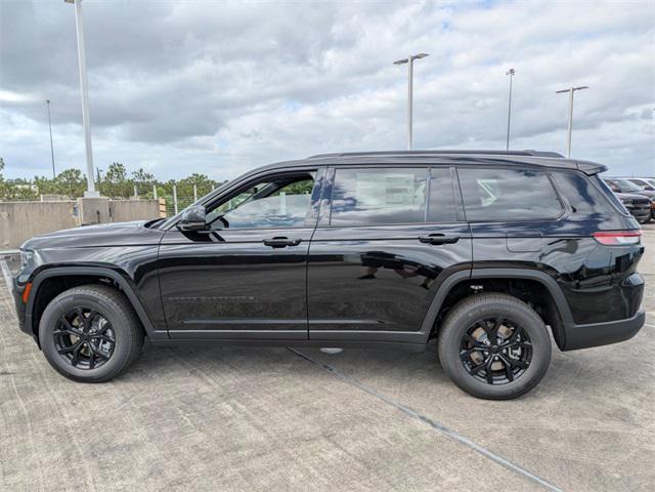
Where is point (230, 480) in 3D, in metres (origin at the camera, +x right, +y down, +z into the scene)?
(-0.52, 1.26, 2.41)

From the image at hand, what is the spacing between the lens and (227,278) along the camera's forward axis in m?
3.40

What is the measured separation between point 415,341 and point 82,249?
267 cm

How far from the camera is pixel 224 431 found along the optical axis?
2.88 meters

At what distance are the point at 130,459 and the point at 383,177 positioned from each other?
97.7 inches

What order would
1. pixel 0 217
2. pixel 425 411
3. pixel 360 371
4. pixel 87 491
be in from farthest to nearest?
pixel 0 217 → pixel 360 371 → pixel 425 411 → pixel 87 491

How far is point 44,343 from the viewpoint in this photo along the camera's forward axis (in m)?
3.57

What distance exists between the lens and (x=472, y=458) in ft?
8.46

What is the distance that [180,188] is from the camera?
20234mm

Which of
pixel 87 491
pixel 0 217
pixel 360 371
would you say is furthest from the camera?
pixel 0 217

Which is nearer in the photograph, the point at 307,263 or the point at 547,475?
the point at 547,475

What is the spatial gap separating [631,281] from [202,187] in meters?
19.5

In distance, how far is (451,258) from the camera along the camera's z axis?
3.19 metres

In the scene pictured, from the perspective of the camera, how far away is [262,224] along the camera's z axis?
3482 mm

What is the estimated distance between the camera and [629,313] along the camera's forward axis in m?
3.21

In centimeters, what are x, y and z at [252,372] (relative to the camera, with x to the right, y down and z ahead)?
(-63, 106, 375)

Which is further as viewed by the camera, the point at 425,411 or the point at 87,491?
the point at 425,411

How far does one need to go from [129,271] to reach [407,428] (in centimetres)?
233

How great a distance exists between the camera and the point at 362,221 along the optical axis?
3.34 meters

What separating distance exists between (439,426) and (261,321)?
1.46 meters

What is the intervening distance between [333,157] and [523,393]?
225 cm

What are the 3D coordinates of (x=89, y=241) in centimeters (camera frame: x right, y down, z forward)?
(-188, -4, 354)

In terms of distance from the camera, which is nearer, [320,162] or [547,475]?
[547,475]
